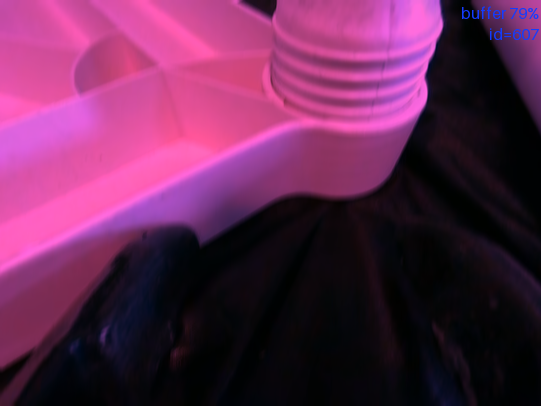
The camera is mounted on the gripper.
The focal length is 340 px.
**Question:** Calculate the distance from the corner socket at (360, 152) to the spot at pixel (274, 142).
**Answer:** 2.7 centimeters

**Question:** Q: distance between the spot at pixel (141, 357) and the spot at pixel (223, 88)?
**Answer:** 9.4 centimeters

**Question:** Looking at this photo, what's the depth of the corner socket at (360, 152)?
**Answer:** 10.3 centimeters

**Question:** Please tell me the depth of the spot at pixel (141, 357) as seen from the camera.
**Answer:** 6.6 centimeters

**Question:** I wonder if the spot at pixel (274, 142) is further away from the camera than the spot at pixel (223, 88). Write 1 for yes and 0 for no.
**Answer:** 0

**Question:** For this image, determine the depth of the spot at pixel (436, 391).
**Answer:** 7.7 centimeters

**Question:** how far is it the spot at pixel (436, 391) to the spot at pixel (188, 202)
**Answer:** 7.4 centimeters

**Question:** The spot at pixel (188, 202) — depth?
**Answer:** 9.0 centimeters

